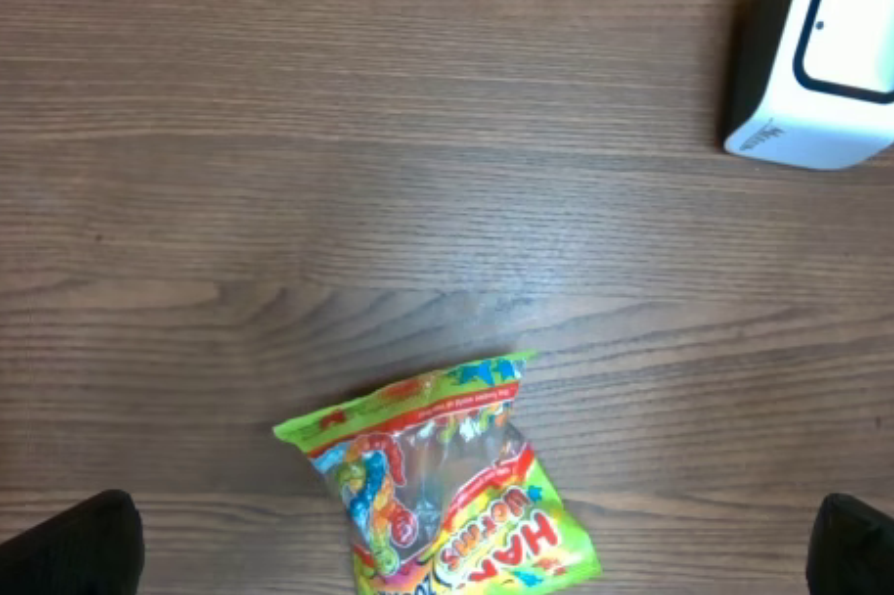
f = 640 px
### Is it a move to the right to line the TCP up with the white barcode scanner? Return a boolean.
True

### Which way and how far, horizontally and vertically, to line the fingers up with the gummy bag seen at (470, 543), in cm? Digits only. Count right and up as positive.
(+0.2, -20.0)

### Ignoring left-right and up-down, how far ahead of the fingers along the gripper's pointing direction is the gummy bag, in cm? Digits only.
18.5

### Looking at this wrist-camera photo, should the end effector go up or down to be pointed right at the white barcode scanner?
up

